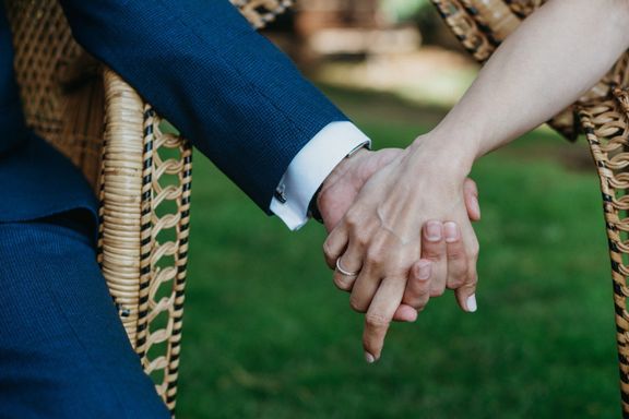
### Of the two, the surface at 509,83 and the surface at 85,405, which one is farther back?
the surface at 509,83

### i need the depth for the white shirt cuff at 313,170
Depth: 101.5 cm.

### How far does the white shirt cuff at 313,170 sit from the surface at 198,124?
The distance is about 9.2 cm.

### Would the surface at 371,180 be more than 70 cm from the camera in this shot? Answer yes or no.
yes

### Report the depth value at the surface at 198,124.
Roughly 101.3 cm.

